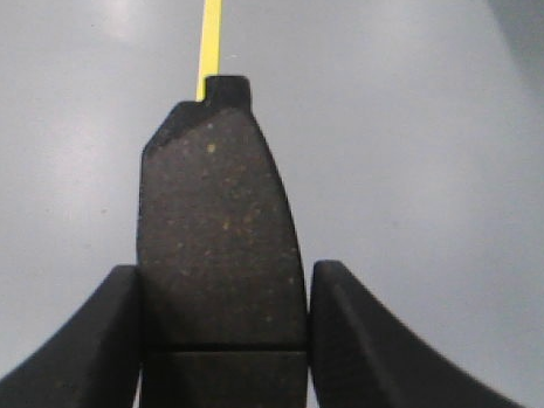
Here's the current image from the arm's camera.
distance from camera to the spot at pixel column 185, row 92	1.44m.
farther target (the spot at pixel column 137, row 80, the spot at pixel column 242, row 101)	The spot at pixel column 137, row 80.
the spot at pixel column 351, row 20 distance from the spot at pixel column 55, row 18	0.97m.
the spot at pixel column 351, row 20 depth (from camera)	1.91m.
